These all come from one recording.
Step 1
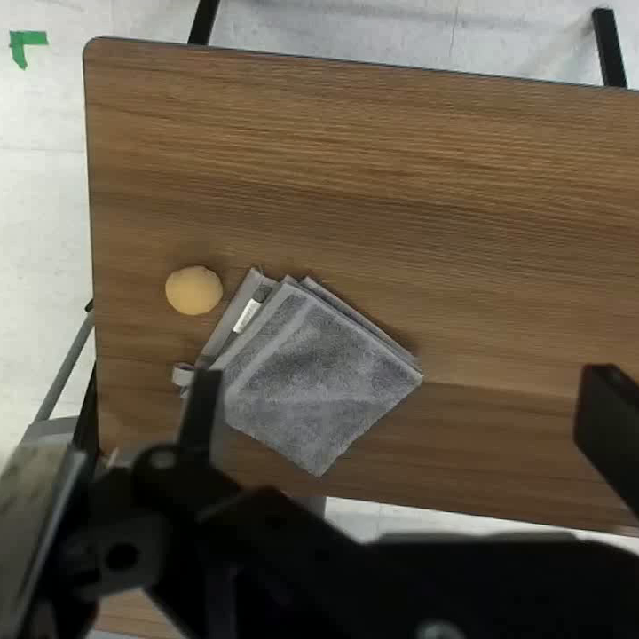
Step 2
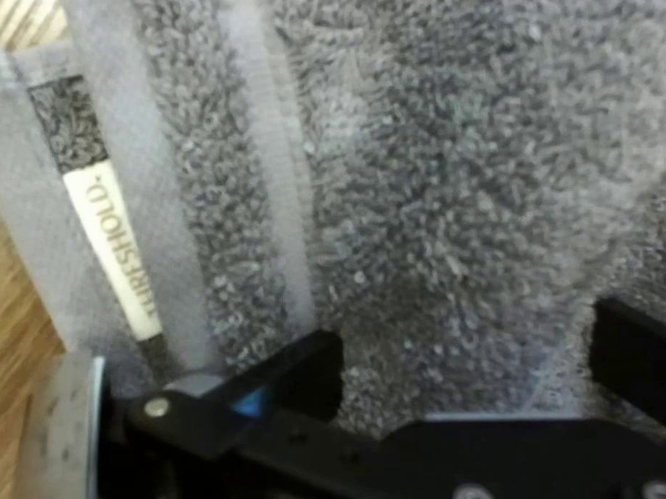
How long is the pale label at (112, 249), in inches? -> 1.6 in
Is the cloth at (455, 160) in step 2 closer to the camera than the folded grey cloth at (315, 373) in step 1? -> yes
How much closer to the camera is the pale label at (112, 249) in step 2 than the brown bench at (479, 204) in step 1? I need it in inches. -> 17.4 in
